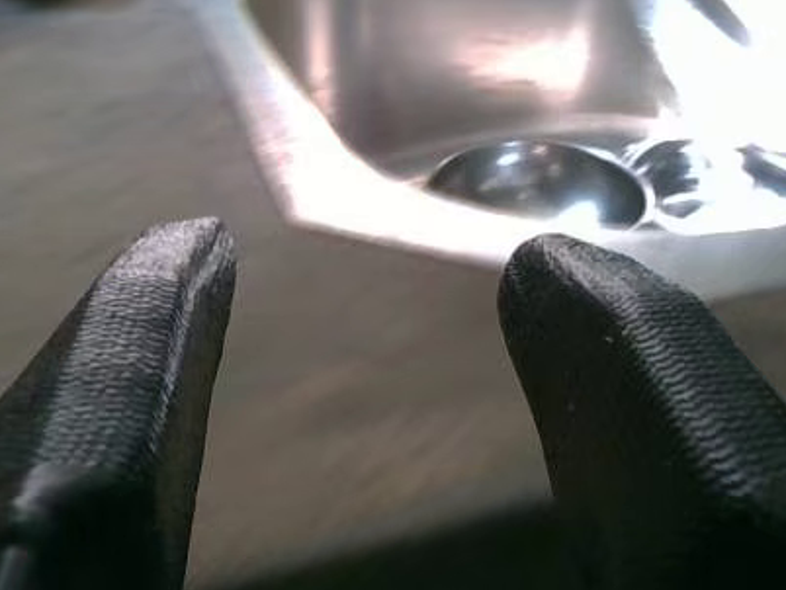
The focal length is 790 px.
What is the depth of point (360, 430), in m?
0.155
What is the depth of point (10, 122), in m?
0.323
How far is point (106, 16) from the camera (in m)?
0.465
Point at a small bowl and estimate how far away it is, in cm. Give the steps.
Pixel: (558, 182)
Edges: (447, 160), (648, 202)
Size in the image = √((648 - 447)² + (202 - 160)²) = 205 px
Actual size ≈ 14.2 cm
Depth = focal length × actual size / size in the image = 790 × 14.2 / 205 = 54.7 cm
